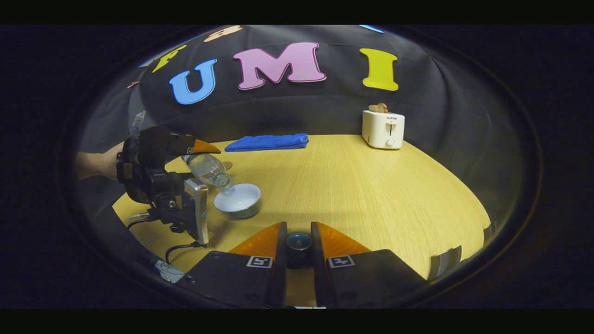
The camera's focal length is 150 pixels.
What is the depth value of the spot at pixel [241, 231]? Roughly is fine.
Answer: ~21 centimeters
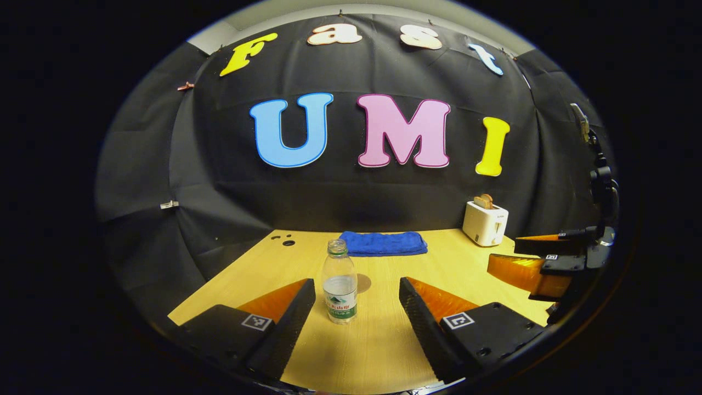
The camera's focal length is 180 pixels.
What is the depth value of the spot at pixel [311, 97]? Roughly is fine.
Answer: ~53 centimeters
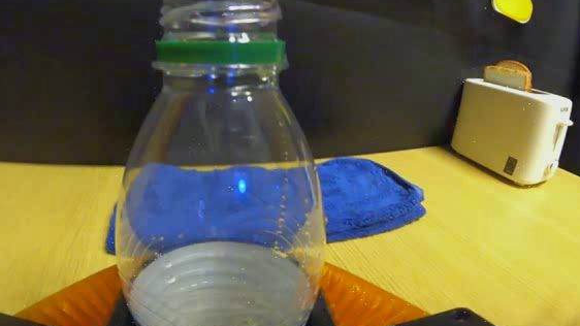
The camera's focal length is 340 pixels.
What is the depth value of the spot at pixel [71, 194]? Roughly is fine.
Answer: ~33 centimeters
